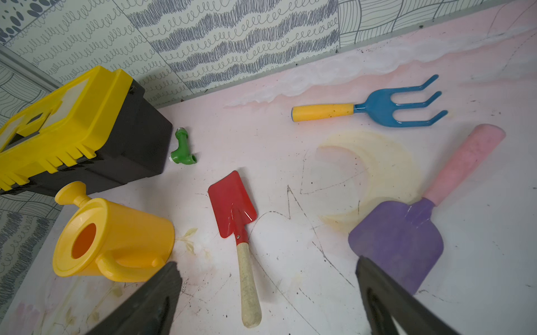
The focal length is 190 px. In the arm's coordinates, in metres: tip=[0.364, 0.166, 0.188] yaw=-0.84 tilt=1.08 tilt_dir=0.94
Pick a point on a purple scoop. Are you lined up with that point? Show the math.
Purple scoop: pixel (396, 236)
Going straight down, the gripper lands at: (317, 284)
Gap right in the picture ≈ 0.097 m
Gap up in the picture ≈ 0.044 m
Picture right, in the arm's axes = (cos(yaw), sin(yaw)) = (cos(-0.84), sin(-0.84)) = (0.667, -0.745)
Picture up, in the arm's axes = (-sin(yaw), cos(yaw)) = (0.745, 0.667)
Move = gap right × picture right + gap up × picture up = 0.097 × (0.667, -0.745) + 0.044 × (0.745, 0.667) = (0.097, -0.043) m
Target = tip + move = (0.364, 0.166) + (0.097, -0.043) = (0.461, 0.123) m
Distance to move = √(0.097² + (-0.043)²) = 0.106 m
Lined up (within 0.02 m)? 0.106 ≥ 0.02, so no
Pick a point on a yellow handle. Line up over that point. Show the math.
Yellow handle: pixel (303, 113)
Going straight down, the gripper lands at: (317, 284)
Gap right in the picture ≈ 0.012 m (measured in the arm's xy plane; from this camera angle, the point appears left of the landing spot)
Gap up in the picture ≈ 0.239 m
Picture right, in the arm's axes = (cos(yaw), sin(yaw)) = (cos(-0.84), sin(-0.84)) = (0.667, -0.745)
Picture up, in the arm's axes = (-sin(yaw), cos(yaw)) = (0.745, 0.667)
Move = gap right × picture right + gap up × picture up = 0.012 × (0.667, -0.745) + 0.239 × (0.745, 0.667) = (0.186, 0.150) m
Target = tip + move = (0.364, 0.166) + (0.186, 0.150) = (0.550, 0.316) m
Distance to move = √(0.186² + 0.150²) = 0.239 m
Already lined up (within 0.02 m)? 0.239 ≥ 0.02, so no
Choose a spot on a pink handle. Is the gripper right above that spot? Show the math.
Pink handle: pixel (487, 135)
Going straight down, the gripper lands at: (317, 284)
Gap right in the picture ≈ 0.207 m
Gap up in the picture ≈ 0.130 m
Picture right, in the arm's axes = (cos(yaw), sin(yaw)) = (cos(-0.84), sin(-0.84)) = (0.667, -0.745)
Picture up, in the arm's axes = (-sin(yaw), cos(yaw)) = (0.745, 0.667)
Move = gap right × picture right + gap up × picture up = 0.207 × (0.667, -0.745) + 0.130 × (0.745, 0.667) = (0.235, -0.068) m
Target = tip + move = (0.364, 0.166) + (0.235, -0.068) = (0.599, 0.098) m
Distance to move = √(0.235² + (-0.068)²) = 0.245 m
Lined up (within 0.02 m)? 0.245 ≥ 0.02, so no
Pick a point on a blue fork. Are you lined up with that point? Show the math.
Blue fork: pixel (379, 106)
Going straight down, the gripper lands at: (317, 284)
Gap right in the picture ≈ 0.129 m
Gap up in the picture ≈ 0.223 m
Picture right, in the arm's axes = (cos(yaw), sin(yaw)) = (cos(-0.84), sin(-0.84)) = (0.667, -0.745)
Picture up, in the arm's axes = (-sin(yaw), cos(yaw)) = (0.745, 0.667)
Move = gap right × picture right + gap up × picture up = 0.129 × (0.667, -0.745) + 0.223 × (0.745, 0.667) = (0.252, 0.053) m
Target = tip + move = (0.364, 0.166) + (0.252, 0.053) = (0.616, 0.219) m
Distance to move = √(0.252² + 0.053²) = 0.258 m
Lined up (within 0.02 m)? 0.258 ≥ 0.02, so no
